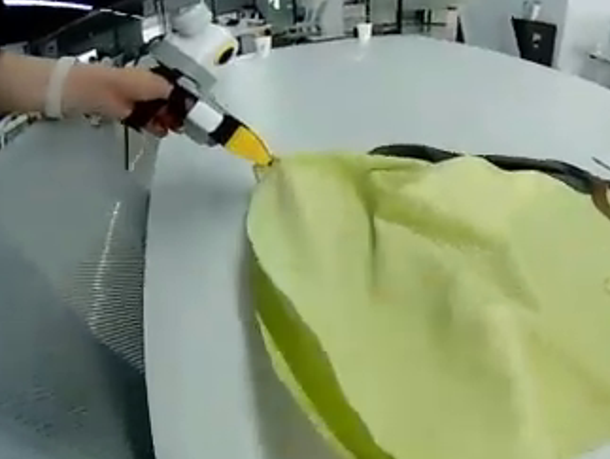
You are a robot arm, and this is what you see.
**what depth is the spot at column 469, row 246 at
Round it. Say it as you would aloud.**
Ten inches.

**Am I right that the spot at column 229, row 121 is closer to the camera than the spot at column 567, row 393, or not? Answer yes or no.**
No.

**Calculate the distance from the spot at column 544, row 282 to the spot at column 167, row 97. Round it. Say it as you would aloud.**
Fifteen inches.

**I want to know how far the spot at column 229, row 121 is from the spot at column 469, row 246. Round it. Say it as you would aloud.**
Ten inches.

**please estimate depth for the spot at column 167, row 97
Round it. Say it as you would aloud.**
Fifteen inches.

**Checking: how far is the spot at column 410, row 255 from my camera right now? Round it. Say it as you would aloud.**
Ten inches.

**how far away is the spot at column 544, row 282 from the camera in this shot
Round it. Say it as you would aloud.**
Nine inches.

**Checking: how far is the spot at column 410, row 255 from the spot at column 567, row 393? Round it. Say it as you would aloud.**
Five inches.

